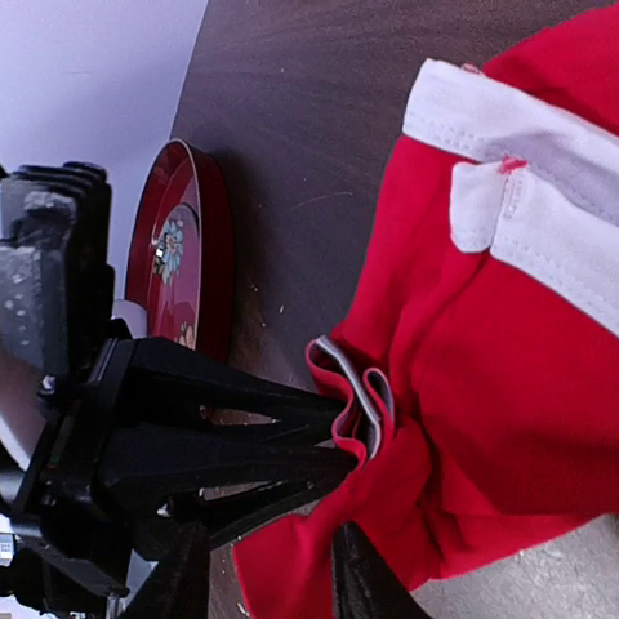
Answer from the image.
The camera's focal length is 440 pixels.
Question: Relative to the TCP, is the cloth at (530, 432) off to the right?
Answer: yep

